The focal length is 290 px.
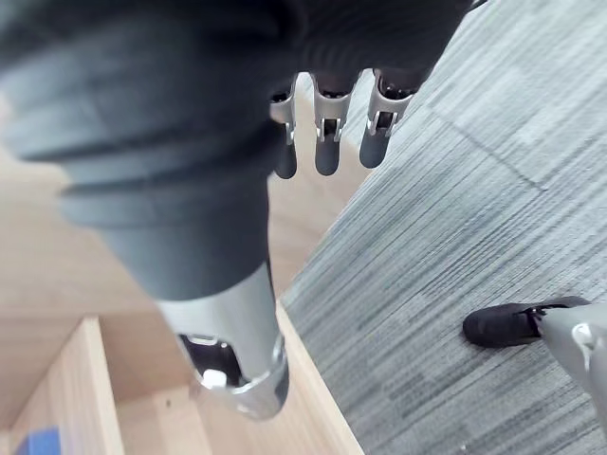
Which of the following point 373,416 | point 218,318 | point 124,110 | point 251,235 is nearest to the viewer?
point 124,110

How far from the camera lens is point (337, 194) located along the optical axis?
25.09 inches

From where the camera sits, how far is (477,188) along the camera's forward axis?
0.56 m

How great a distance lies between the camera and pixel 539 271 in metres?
0.49

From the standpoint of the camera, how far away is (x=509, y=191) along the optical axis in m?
0.53

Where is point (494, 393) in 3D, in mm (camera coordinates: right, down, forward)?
(348, 271, 494)

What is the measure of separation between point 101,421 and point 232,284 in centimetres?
39.0

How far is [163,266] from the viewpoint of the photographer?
0.07m

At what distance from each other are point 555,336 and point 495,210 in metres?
0.25

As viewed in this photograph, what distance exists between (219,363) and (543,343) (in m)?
0.58

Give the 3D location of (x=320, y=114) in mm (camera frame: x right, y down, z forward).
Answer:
(13, -63, 147)

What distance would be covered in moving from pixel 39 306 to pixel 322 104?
17.50 inches

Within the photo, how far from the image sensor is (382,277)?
0.64 m

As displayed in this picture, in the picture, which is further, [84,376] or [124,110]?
[84,376]

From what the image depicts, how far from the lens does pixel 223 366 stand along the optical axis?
11.6 centimetres

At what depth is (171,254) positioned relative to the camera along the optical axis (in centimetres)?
6.2

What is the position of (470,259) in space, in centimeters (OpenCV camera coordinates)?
(34.0, 4.1, 55.0)

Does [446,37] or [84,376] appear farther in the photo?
[84,376]

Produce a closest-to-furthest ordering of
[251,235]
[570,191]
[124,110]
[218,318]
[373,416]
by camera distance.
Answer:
1. [124,110]
2. [251,235]
3. [218,318]
4. [570,191]
5. [373,416]

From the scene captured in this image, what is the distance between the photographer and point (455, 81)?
0.62 m

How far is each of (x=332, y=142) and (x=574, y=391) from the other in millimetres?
576

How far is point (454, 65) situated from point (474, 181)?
27.4 cm
